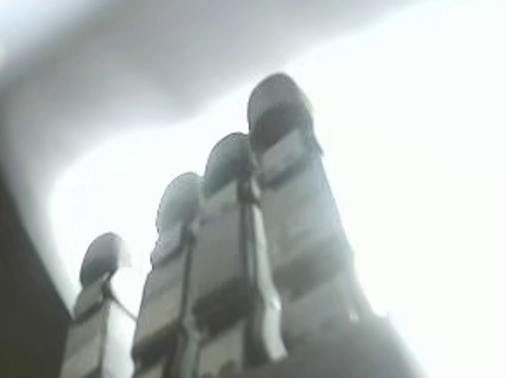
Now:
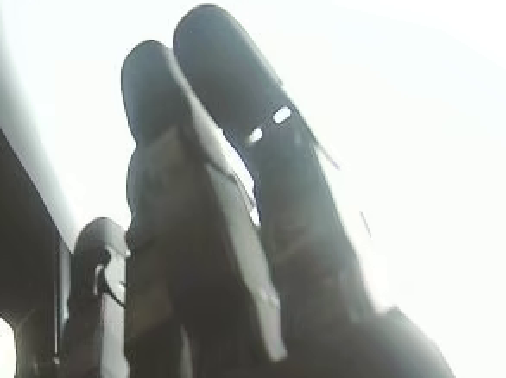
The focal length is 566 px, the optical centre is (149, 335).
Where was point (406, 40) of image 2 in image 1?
[483, 245]
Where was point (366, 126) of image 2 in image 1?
[446, 325]
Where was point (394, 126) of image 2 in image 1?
[478, 327]
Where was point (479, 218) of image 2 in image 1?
out of view
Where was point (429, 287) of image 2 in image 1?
out of view
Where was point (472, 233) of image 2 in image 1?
out of view
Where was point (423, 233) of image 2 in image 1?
out of view
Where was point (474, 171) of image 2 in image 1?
out of view
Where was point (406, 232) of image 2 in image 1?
out of view
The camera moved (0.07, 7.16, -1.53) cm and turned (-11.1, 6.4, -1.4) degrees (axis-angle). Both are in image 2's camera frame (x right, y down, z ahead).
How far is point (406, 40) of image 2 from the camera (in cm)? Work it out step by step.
Same point in image 1: (483, 245)
Lens distortion: small
Corrected for the turn = (483, 245) rotated by (11.1, -6.4, 1.4) degrees = (420, 144)
Disparity in y = 144 - 40 = 104 px
Pixels from centre = 144 - 335 = -191 px
Depth = (focal length * move down - pixels from centre * move ahead) / disparity = (566 * 7.16 - (-191) * (-1.53)) / 104 = (4052.56 - 292.23) / 104 = 3760.33 / 104 = 36.2 cm
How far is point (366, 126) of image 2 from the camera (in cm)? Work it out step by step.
Same point in image 1: (446, 325)
Lens distortion: small
Corrected for the turn = (446, 325) rotated by (11.1, -6.4, 1.4) degrees = (376, 223)
Disparity in y = 223 - 126 = 97 px
Pixels from centre = 223 - 335 = -112 px
Depth = (focal length * move down - pixels from centre * move ahead) / disparity = (566 * 7.16 - (-112) * (-1.53)) / 97 = (4052.56 - 171.36) / 97 = 3881.2 / 97 = 40.0 cm
